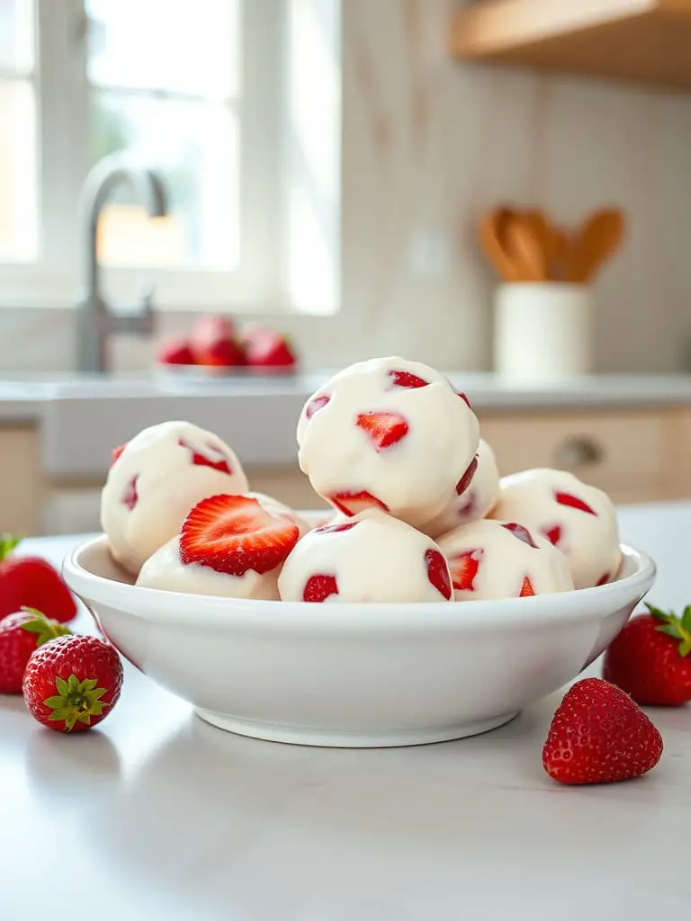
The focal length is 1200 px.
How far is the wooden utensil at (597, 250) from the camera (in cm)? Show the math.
Opposite edges: (624, 214), (570, 281)
Real size ≈ 19.5 cm
Apparent size = sqrt((624 - 570)^2 + (281 - 214)^2) = 86 px
Distance = focal length * real size / apparent size = 1200 * 19.5 / 86 = 272.1 cm
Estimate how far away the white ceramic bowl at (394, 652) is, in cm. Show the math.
Opposite edges: (62, 574), (654, 582)
Real size ≈ 23.8 cm
Apparent size = sqrt((654 - 62)^2 + (582 - 574)^2) = 592 px
Distance = focal length * real size / apparent size = 1200 * 23.8 / 592 = 48.2 cm
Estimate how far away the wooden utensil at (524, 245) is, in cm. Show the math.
Opposite edges: (516, 216), (537, 282)
Real size ≈ 15.1 cm
Apparent size = sqrt((537 - 516)^2 + (282 - 216)^2) = 69 px
Distance = focal length * real size / apparent size = 1200 * 15.1 / 69 = 262.6 cm
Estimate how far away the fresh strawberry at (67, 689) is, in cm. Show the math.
Opposite edges: (22, 684), (122, 683)
Real size ≈ 4.4 cm
Apparent size = sqrt((122 - 22)^2 + (684 - 683)^2) = 100 px
Distance = focal length * real size / apparent size = 1200 * 4.4 / 100 = 52.8 cm
